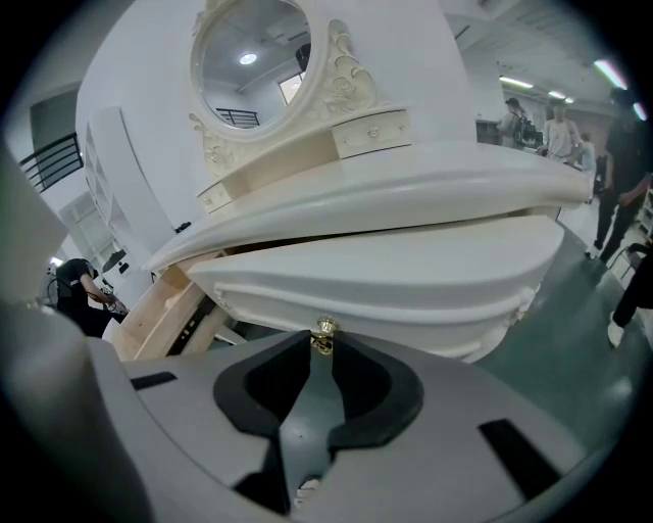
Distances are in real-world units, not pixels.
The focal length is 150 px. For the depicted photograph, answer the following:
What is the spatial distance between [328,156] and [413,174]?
1.170ft

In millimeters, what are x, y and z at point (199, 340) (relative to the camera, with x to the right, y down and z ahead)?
(-197, 133, 187)

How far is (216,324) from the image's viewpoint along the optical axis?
8.73 inches

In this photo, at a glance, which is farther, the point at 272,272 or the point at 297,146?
the point at 297,146

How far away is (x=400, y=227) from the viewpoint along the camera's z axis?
0.096 m

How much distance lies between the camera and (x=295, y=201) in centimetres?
11.1

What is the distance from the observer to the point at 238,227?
14.0 centimetres

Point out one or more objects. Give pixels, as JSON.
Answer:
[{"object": "small gold knob", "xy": [324, 330]}]

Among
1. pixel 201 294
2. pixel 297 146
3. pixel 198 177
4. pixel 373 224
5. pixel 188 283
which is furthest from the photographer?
pixel 198 177

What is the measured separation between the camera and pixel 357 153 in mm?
311

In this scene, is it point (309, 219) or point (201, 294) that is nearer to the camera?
point (309, 219)

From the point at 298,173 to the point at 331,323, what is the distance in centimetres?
42.5

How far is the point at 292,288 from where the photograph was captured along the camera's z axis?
11.7 cm

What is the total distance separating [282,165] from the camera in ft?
1.369

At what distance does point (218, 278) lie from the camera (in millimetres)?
148

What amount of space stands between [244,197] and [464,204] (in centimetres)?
50.2

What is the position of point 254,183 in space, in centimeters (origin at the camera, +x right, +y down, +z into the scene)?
(-24.7, -26.2, 49.2)

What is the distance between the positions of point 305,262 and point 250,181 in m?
0.528
